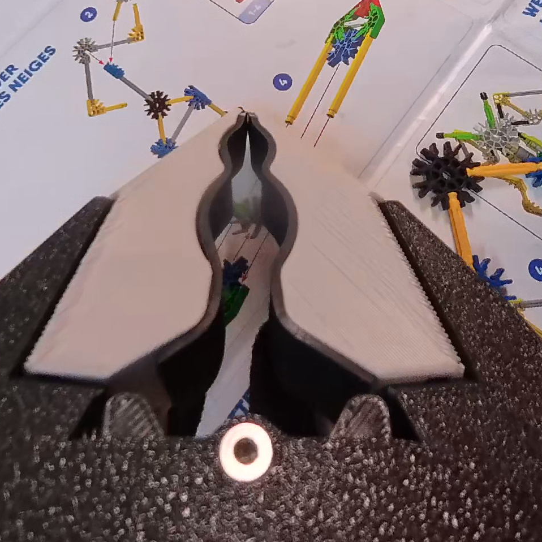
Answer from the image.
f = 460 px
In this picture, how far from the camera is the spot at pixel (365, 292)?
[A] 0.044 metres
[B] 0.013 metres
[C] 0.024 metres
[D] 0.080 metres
D
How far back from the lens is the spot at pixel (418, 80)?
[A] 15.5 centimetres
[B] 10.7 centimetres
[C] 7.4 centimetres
A
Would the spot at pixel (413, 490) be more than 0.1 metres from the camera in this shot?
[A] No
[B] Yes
A
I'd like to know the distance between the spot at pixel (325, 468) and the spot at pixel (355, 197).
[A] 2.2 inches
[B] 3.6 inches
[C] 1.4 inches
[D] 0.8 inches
A
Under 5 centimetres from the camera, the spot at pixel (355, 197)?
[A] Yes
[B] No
B
